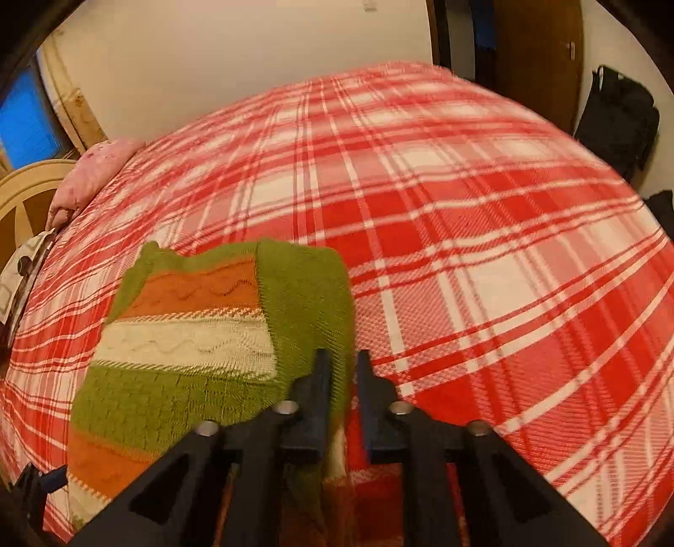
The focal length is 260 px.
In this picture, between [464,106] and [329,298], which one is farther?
[464,106]

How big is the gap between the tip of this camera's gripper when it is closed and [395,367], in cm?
3.1

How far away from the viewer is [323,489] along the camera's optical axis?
83 mm

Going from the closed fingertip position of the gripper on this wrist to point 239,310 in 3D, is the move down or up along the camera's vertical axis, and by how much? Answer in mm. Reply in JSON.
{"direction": "up", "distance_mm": 25}

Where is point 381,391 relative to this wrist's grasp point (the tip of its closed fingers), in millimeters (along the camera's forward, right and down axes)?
(-41, 14, 1)

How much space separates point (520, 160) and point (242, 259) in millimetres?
314

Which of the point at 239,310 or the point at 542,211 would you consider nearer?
the point at 239,310

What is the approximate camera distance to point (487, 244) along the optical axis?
16.7 centimetres

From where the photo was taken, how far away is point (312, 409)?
0.254 feet

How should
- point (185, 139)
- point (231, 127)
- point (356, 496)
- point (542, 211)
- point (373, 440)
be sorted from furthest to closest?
point (185, 139), point (231, 127), point (542, 211), point (356, 496), point (373, 440)

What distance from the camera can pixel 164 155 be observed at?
52.4 cm

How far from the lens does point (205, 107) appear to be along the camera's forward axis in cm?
123.6

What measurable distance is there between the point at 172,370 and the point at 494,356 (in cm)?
17.7

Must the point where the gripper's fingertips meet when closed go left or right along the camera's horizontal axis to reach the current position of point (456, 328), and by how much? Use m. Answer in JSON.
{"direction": "right", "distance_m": 0.067}

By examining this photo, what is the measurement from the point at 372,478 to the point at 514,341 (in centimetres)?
10.9

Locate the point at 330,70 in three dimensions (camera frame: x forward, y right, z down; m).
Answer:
(1.291, -0.064, -1.496)

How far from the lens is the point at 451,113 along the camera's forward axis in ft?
1.062

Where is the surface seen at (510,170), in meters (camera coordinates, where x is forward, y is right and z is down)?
(0.214, 0.186, -0.129)

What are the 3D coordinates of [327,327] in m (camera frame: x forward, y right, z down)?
(0.124, -0.006, 0.018)

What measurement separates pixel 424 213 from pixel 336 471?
7.36 inches

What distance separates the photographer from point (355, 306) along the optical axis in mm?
159

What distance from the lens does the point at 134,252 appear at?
0.266m

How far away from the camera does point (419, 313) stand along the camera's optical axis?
14.9 cm

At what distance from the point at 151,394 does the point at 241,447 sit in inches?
3.33

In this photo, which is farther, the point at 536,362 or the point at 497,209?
the point at 497,209

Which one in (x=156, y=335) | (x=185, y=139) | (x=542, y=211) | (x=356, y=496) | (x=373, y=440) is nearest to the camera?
(x=373, y=440)

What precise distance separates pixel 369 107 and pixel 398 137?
0.161 meters
